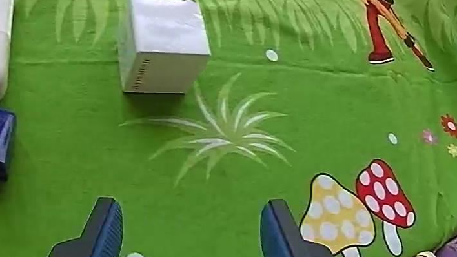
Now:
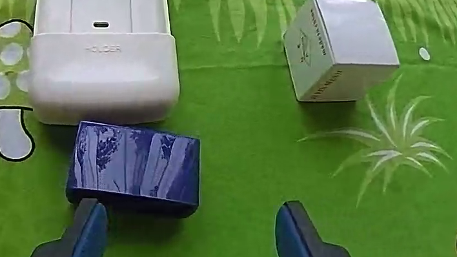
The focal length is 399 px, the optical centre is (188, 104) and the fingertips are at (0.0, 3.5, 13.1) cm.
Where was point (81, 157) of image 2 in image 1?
out of view
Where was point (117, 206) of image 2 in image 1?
out of view
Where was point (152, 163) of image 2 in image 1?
out of view
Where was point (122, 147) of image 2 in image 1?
out of view
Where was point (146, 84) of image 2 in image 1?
out of view
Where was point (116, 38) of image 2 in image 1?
out of view
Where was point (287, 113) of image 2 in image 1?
[111, 101]
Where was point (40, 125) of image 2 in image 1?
out of view
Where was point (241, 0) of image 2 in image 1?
[86, 8]
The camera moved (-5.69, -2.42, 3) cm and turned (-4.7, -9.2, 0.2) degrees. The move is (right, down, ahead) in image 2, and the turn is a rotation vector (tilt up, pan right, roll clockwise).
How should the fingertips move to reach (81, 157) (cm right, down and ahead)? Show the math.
Same point in image 1: out of view, so can't triangulate
Depth by eye ≈ 14.0 cm
Right of the camera ≈ -3.9 cm
Down from the camera ≈ 1.9 cm
From the fingertips = (right, down, depth) − fingertips = (-3.9, 1.9, 14.0) − (0.0, 3.5, 13.1) = (-3.9, -1.6, 0.9) cm
Would the fingertips close on that exact spot? maybe
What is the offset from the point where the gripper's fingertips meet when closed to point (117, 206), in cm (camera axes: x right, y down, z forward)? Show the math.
Same point in image 1: out of view, so can't triangulate
Depth by eye ≈ 14.8 cm
Right of the camera = (x − centre x) × depth ÷ focal length = (117 − 188) × 14.8 ÷ 399 = -2.6 cm
Down from the camera = (y − centre y) × depth ÷ focal length = (206 − 104) × 14.8 ÷ 399 = 3.8 cm
From the fingertips = (right, down, depth) − fingertips = (-2.6, 3.8, 14.8) − (0.0, 3.5, 13.1) = (-2.6, 0.3, 1.7) cm
Would the fingertips close on that exact spot? no
